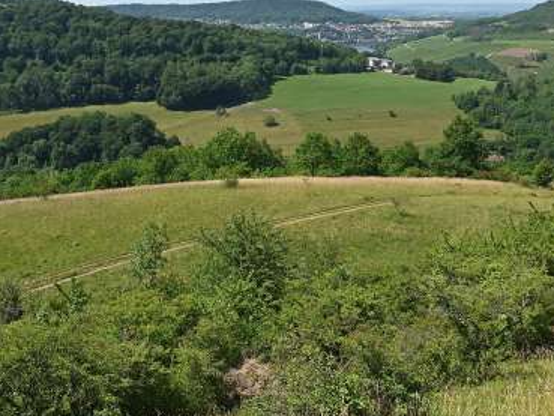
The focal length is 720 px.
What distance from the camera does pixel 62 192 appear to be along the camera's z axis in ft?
253

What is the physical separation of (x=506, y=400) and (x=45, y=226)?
49.3 meters

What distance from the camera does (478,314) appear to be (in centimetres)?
2579

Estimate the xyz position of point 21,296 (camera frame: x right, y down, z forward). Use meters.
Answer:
(-15.56, 5.39, 42.16)

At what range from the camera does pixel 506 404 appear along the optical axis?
16022 millimetres

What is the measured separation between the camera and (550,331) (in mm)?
29596

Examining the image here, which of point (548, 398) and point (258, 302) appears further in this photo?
point (258, 302)

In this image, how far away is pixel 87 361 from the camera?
47.7ft

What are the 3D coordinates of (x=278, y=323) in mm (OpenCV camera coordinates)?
(40, 4850, 29932)

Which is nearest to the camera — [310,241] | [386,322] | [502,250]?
[386,322]

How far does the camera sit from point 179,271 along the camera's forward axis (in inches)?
1977

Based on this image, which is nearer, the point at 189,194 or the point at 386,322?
the point at 386,322

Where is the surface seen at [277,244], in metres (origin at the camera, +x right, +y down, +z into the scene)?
(-0.04, 2.05, 40.48)

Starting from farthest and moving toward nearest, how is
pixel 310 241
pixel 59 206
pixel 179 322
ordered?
pixel 59 206
pixel 310 241
pixel 179 322

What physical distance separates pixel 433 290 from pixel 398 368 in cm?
1150

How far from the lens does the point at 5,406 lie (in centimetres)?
1372

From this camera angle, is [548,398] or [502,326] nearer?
[548,398]

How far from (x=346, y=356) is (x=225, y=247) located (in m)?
21.2

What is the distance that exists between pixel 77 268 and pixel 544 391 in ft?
135

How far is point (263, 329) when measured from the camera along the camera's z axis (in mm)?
29980

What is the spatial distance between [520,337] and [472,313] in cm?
379

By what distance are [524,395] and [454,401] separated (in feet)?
5.42

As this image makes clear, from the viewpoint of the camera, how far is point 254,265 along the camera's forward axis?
38.5 m
